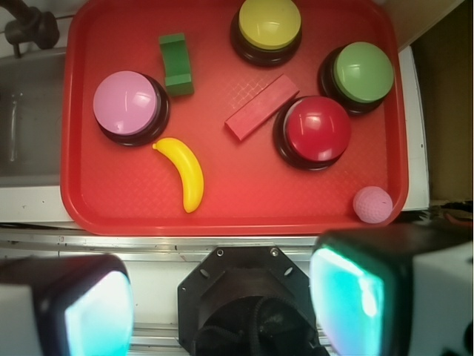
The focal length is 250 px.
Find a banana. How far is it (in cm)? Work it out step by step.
Location: (172, 147)
Opposite edges: (167, 138), (200, 202)
Apparent span = √((200 - 167)² + (202 - 138)²) = 72 px
Actual span ≈ 8.1 cm
Depth = focal length · actual span / apparent span = 250 · 8.1 / 72 = 28.1 cm
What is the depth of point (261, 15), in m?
0.261
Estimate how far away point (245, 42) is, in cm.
27.3
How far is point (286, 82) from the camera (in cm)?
27.7
